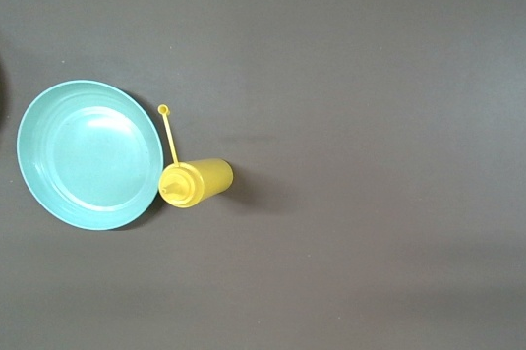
Prompt: Which way should the gripper drift, left or right, to bump into the mint-green plate near x=88, y=153?
Response: Left.

Prompt: If the mint-green plate near x=88, y=153 swapped spots with whatever lies at the centre of the frame, would the mint-green plate near x=88, y=153 head left or right?
Response: Right.

